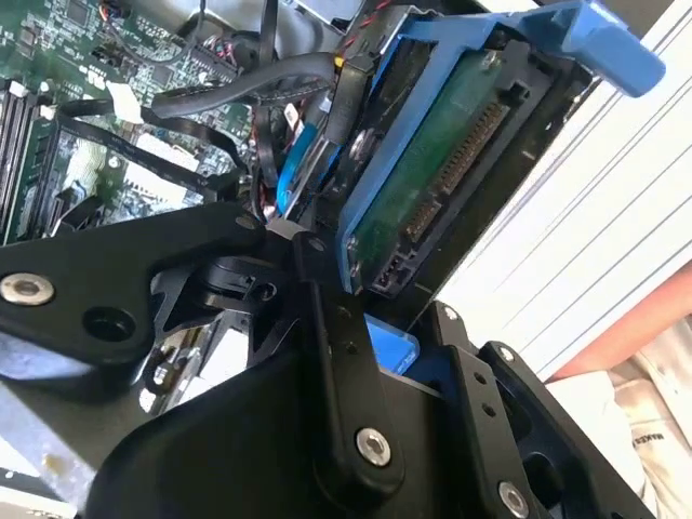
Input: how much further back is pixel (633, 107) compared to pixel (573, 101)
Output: Roughly 239 mm
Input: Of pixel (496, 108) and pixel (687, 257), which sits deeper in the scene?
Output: Pixel (687, 257)
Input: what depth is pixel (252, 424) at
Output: Roughly 66 mm
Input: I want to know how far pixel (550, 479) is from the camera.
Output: Roughly 90 mm
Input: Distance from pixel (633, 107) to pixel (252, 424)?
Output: Roughly 379 mm
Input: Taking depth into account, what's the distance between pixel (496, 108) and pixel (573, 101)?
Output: Roughly 15 mm
